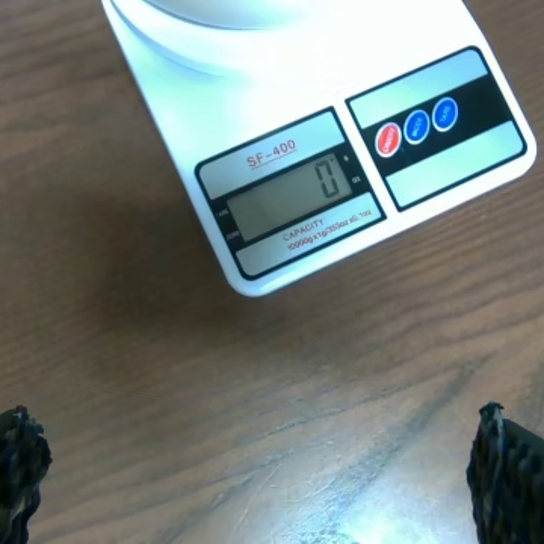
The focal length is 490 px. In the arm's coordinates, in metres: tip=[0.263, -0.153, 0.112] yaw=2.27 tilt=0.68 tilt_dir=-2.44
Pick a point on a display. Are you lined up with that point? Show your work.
Display: pixel (310, 188)
Spot straight below the gripper: (258, 412)
Gap right in the image ≈ 0.022 m
Gap up in the image ≈ 0.094 m
Image right, in the arm's axes = (cos(yaw), sin(yaw)) = (cos(2.27), sin(2.27)) = (-0.644, 0.765)
Image up, in the arm's axes = (-sin(yaw), cos(yaw)) = (-0.765, -0.644)
Move = gap right · image right + gap up · image up = 0.022 · (-0.644, 0.765) + 0.094 · (-0.765, -0.644) = (-0.086, -0.044) m
Target = tip + move = (0.263, -0.153) + (-0.086, -0.044) = (0.177, -0.197) m
Length of the move = √((-0.086)² + (-0.044)²) = 0.097 m
Lined up (within 0.02 m)? 0.097 ≥ 0.02, so no
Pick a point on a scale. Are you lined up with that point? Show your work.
Scale: pixel (337, 114)
Spot straight below the gripper: (258, 412)
Gap right in the image ≈ 0.033 m
Gap up in the image ≈ 0.128 m
Image right, in the arm's axes = (cos(yaw), sin(yaw)) = (cos(2.27), sin(2.27)) = (-0.644, 0.765)
Image up, in the arm's axes = (-sin(yaw), cos(yaw)) = (-0.765, -0.644)
Move = gap right · image right + gap up · image up = 0.033 · (-0.644, 0.765) + 0.128 · (-0.765, -0.644) = (-0.119, -0.057) m
Target = tip + move = (0.263, -0.153) + (-0.119, -0.057) = (0.144, -0.210) m
Length of the move = √((-0.119)² + (-0.057)²) = 0.132 m
Lined up (within 0.02 m)? 0.132 ≥ 0.02, so no
